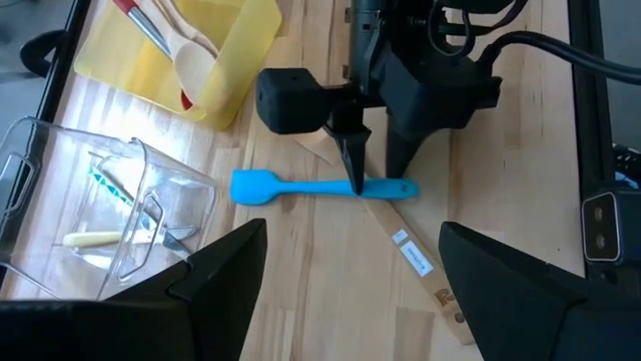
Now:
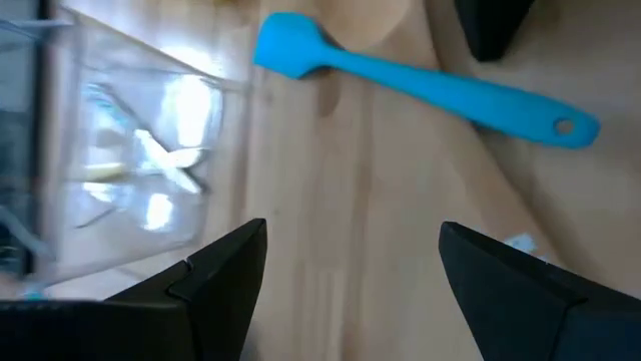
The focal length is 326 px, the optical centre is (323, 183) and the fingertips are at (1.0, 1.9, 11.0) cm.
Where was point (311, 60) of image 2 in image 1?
[272, 192]
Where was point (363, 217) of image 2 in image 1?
[306, 276]
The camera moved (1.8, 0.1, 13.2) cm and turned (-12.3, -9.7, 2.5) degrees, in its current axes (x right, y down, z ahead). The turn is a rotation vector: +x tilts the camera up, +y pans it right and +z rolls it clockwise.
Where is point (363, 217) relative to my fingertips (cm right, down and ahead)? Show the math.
Same point in image 1: (306, 276)
Lens distortion: small, but the parallax is too slight for a reliable depth
Depth ≈ 19.1 cm
Right of the camera = (x - centre x) * depth / focal length = (363 - 323) * 19.1 / 326 = 2.3 cm
Down from the camera = (y - centre y) * depth / focal length = (217 - 183) * 19.1 / 326 = 2.0 cm
From the fingertips = (right, down, depth) - fingertips = (2.3, 2.0, 19.1) - (1.0, 1.9, 11.0) = (1.3, 0.1, 8.1) cm
Between the fingers? no
